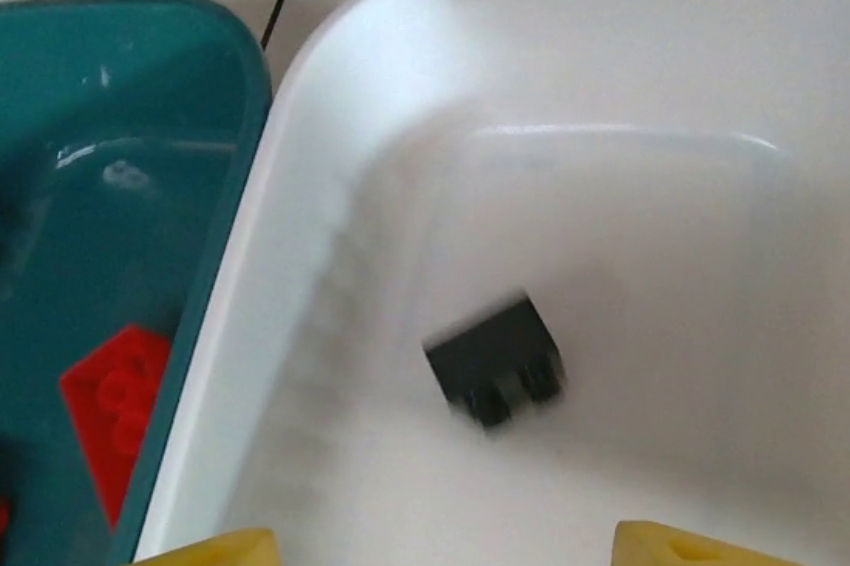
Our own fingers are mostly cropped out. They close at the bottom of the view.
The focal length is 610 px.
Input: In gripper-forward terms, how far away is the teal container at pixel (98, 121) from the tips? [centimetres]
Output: ~18.9 cm
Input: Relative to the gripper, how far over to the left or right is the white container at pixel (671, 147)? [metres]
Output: 0.074 m right
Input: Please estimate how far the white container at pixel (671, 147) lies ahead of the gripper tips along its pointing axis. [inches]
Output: ~5.1 in
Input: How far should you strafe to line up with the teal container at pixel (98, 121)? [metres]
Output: 0.137 m left
